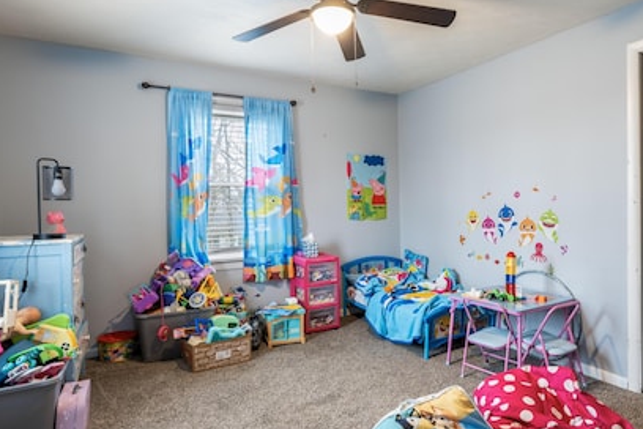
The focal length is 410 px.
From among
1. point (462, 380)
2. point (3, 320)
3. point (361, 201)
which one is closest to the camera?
point (3, 320)

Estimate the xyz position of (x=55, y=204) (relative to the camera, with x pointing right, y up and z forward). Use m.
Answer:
(-2.04, 0.09, 3.51)

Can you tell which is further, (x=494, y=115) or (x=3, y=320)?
(x=494, y=115)

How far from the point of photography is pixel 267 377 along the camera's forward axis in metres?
3.06

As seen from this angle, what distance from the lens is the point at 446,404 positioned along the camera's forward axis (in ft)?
5.75

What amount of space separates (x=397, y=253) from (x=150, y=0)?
3416 millimetres

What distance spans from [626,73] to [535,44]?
31.3 inches

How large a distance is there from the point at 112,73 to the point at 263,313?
2375 mm

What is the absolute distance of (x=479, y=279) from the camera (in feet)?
12.1

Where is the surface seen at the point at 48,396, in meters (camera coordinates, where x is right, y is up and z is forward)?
(-1.31, -0.88, 2.22)

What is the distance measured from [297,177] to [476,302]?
2.19m

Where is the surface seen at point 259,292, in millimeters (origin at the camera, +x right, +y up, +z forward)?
(-575, -750, 4153)

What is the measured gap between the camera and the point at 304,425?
94.1 inches

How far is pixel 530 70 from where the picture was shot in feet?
10.2

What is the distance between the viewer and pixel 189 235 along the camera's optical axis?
380cm

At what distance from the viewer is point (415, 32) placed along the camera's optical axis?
9.54 feet

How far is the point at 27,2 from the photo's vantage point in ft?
8.96

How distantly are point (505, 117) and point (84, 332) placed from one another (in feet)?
12.1

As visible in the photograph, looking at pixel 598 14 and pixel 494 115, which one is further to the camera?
pixel 494 115

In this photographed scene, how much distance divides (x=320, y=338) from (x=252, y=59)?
2.55 meters

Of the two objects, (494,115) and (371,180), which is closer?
(494,115)

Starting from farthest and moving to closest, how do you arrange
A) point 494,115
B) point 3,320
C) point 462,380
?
point 494,115, point 462,380, point 3,320

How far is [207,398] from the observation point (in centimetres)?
279
